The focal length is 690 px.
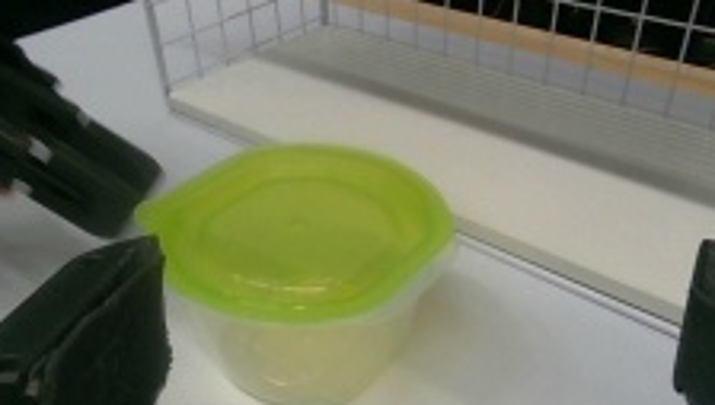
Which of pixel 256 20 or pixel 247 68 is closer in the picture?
pixel 247 68

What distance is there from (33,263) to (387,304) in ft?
0.666

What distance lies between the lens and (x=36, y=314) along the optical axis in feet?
0.241

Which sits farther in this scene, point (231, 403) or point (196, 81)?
point (196, 81)

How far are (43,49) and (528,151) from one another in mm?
398

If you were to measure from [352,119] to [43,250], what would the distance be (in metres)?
0.183

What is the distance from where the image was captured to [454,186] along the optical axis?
350mm

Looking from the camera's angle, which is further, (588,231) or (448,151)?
(448,151)

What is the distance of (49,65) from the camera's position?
52.7cm

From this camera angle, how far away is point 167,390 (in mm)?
262

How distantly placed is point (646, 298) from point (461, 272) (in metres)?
0.079

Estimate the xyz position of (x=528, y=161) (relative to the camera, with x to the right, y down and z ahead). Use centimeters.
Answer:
(9.0, -2.1, 36.7)

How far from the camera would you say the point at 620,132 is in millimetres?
389

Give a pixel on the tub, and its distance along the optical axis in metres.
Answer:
(301, 263), 0.236 metres

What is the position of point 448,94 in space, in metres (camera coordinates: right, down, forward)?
(0.056, -0.067, 0.436)

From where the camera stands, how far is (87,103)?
0.471 meters

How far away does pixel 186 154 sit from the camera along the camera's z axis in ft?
1.351

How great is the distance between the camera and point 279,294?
0.720 ft
